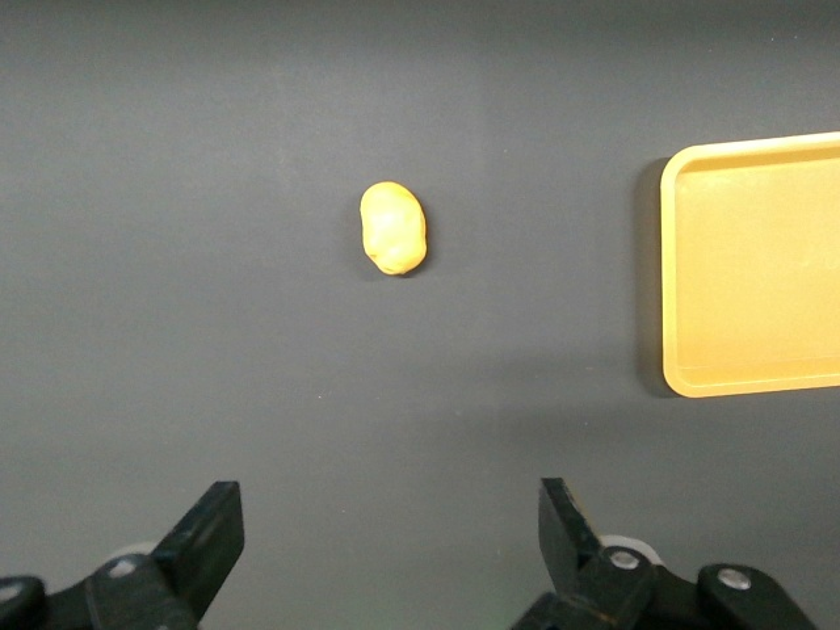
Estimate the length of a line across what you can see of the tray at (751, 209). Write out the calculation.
True span ≈ 26.4 cm
Edges: (750, 141), (750, 391)
Span in pixels = 391 - 141 = 250 px
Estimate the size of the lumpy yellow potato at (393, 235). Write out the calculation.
True span ≈ 9.2 cm
Edges: (391, 181), (395, 273)
Span in pixels = √((395 - 391)² + (273 - 181)²) = 92 px
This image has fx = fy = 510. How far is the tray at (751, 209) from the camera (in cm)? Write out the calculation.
Depth = focal length · true span / span in pixels = 510 · 26.4 / 250 = 53.9 cm
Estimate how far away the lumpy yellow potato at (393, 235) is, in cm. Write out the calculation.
Depth = focal length · true span / span in pixels = 510 · 9.2 / 92 = 51.0 cm
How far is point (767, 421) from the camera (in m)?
0.577
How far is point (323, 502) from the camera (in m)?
0.603
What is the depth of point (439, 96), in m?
0.528
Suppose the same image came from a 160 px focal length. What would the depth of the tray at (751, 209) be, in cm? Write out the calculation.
Depth = focal length · true span / span in pixels = 160 · 26.4 / 250 = 16.9 cm
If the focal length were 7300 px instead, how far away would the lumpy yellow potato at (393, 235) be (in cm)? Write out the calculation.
Depth = focal length · true span / span in pixels = 7300 · 9.2 / 92 = 730.0 cm
